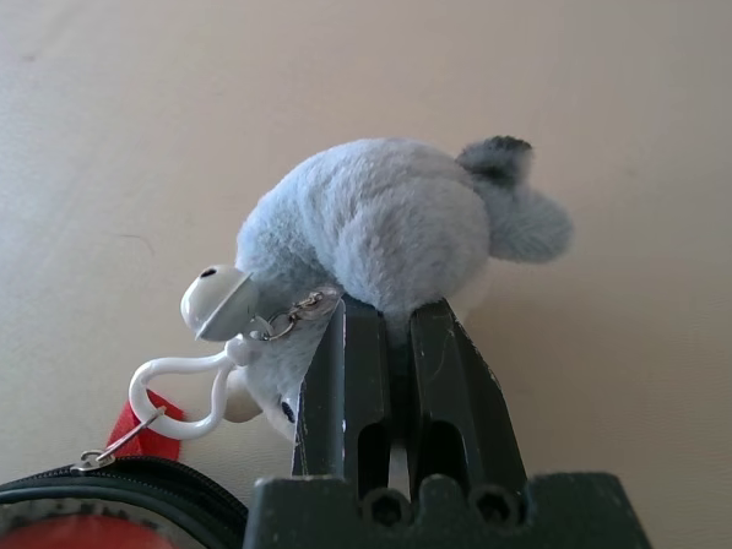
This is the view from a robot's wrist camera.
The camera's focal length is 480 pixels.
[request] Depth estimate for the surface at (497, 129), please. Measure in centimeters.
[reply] 20.5 cm
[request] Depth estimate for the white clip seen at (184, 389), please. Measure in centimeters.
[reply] 17.8 cm
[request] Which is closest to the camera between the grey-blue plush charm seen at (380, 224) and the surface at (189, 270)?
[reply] the grey-blue plush charm seen at (380, 224)
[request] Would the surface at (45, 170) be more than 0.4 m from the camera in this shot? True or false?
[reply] false
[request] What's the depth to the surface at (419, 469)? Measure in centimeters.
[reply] 8.8 cm
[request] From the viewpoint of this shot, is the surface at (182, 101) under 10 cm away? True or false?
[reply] false
